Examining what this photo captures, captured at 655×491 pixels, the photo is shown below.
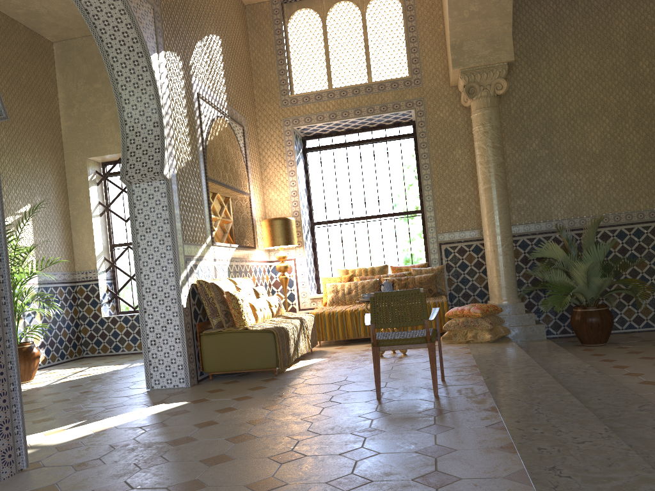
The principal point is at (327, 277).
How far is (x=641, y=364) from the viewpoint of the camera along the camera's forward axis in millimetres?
8703

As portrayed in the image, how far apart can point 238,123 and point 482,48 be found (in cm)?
517

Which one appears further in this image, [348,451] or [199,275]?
[199,275]

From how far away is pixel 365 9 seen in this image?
13.1m

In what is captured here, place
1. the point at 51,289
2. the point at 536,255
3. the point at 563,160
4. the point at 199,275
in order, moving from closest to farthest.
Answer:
the point at 199,275, the point at 536,255, the point at 563,160, the point at 51,289

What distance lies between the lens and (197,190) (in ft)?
31.1

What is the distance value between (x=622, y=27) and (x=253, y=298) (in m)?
9.52

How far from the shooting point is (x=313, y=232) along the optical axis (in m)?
14.1

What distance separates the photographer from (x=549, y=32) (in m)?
12.1

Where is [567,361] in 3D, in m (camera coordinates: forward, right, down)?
(8.52, 3.61, 1.27)

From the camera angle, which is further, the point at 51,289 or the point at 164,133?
the point at 51,289

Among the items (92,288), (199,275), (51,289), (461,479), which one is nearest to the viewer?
(461,479)

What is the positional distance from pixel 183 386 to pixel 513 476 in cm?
576

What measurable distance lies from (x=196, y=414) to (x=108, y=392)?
286cm

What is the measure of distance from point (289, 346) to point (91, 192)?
8.08 m

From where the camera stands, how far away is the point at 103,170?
14702 millimetres

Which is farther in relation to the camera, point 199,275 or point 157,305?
point 199,275

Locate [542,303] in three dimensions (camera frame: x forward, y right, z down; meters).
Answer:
(10.89, 4.14, 0.50)

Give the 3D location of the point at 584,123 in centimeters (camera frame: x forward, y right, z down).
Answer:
(1202, 546, -326)

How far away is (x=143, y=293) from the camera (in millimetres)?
8498

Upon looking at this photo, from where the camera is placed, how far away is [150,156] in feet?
27.4

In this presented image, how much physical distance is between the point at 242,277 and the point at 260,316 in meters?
1.93

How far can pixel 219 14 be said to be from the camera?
11402 millimetres
